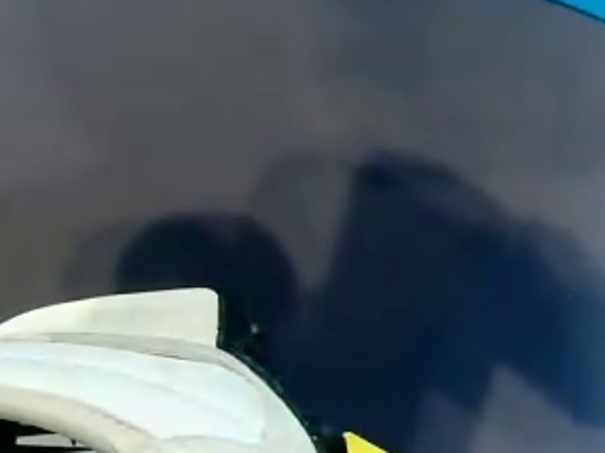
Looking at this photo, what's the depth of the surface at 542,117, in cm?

25.1 cm

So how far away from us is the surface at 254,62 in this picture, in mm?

196 mm

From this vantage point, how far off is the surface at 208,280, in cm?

17.5 cm

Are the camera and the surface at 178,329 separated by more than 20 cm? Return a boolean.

false

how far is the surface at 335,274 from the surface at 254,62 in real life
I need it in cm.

10.3 cm

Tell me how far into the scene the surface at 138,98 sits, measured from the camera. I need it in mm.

178 mm

